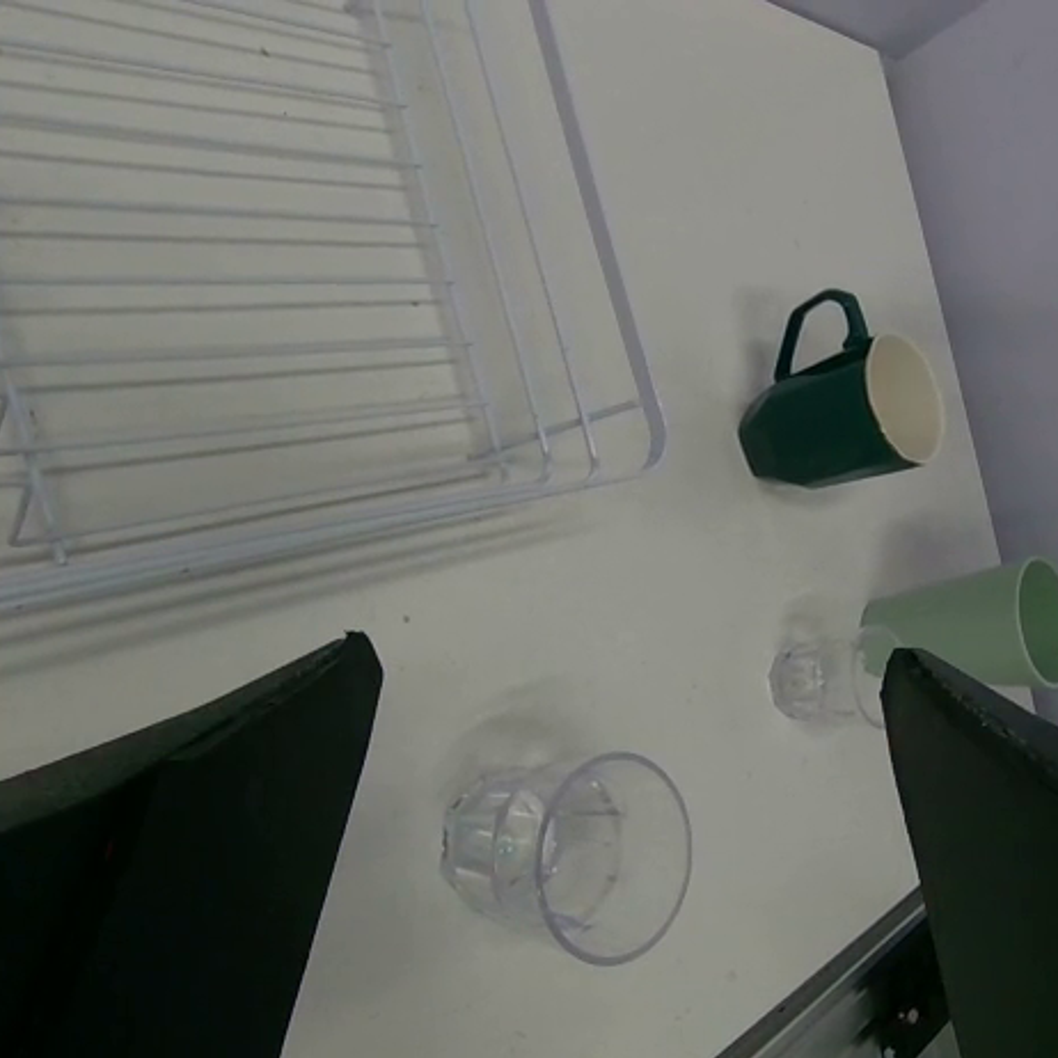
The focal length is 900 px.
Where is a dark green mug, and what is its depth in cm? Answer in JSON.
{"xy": [862, 413], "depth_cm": 52.2}
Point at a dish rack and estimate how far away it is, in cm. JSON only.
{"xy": [266, 310], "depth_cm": 39.0}
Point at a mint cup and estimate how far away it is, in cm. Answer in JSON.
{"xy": [999, 624], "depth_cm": 57.2}
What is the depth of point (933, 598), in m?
0.624
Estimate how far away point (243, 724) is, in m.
0.104
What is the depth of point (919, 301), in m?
0.808
